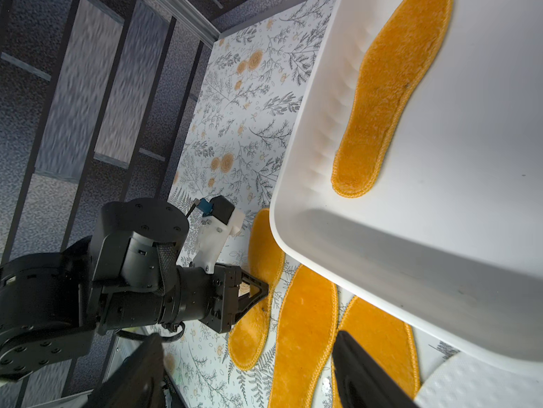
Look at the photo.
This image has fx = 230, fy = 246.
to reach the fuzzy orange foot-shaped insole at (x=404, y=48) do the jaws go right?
yes
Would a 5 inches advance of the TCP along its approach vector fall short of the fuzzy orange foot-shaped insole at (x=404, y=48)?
yes
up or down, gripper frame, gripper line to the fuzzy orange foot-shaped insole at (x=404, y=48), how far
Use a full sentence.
In the end effector frame, the vertical misalignment between the approach axis and the fuzzy orange foot-shaped insole at (x=404, y=48) is 4.9 inches up.
